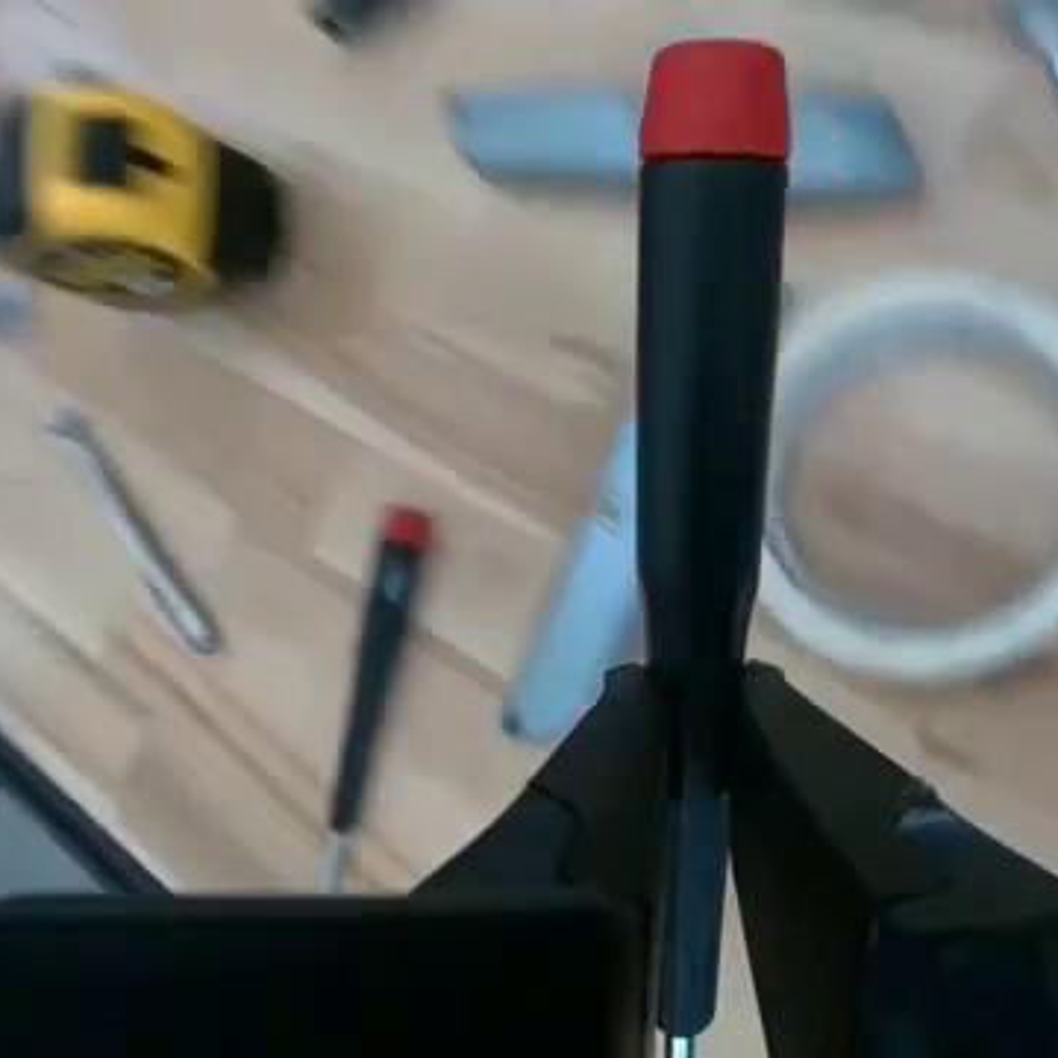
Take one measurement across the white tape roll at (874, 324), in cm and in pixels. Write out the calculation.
Real size ≈ 10.6 cm
Opposite edges: (938, 682), (972, 278)
Apparent size = sqrt((972 - 938)^2 + (682 - 278)^2) = 405 px
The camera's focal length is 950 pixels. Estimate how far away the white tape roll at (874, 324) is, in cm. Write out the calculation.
Distance = focal length * real size / apparent size = 950 * 10.6 / 405 = 24.9 cm
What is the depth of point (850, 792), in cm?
7.2
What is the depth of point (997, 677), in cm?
24.1
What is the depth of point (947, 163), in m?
0.256
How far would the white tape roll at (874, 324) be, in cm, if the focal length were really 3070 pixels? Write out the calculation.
Distance = focal length * real size / apparent size = 3070 * 10.6 / 405 = 80.4 cm
